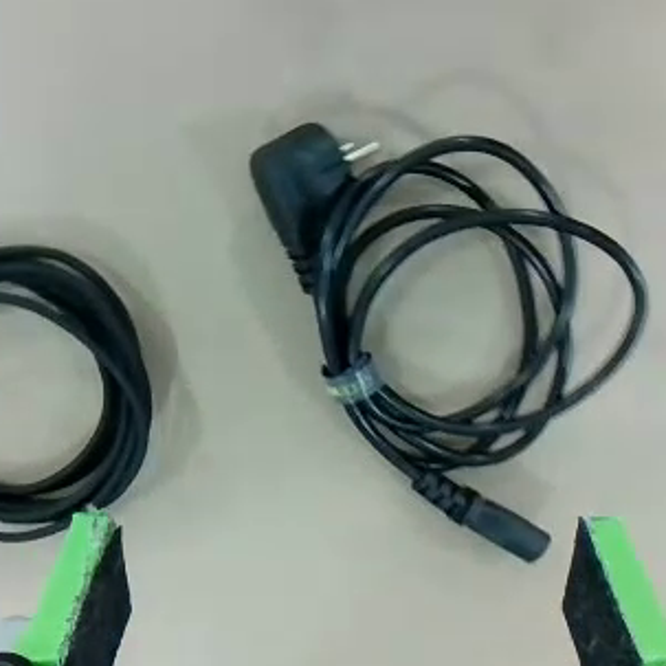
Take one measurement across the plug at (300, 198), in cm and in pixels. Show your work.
Real size ~ 3.3 cm
Edge pixels: (251, 175), (331, 212)
Size in the image = sqrt((331 - 251)**2 + (212 - 175)**2) = 88 px
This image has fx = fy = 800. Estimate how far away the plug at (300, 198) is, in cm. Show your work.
Distance from the camera = focal length * real size / size in the image = 800 * 3.3 / 88 = 30.0 cm
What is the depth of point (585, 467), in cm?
34.3
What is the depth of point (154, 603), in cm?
33.4
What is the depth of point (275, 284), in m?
0.32
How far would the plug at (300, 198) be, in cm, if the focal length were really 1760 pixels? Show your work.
Distance from the camera = focal length * real size / size in the image = 1760 * 3.3 / 88 = 66.0 cm
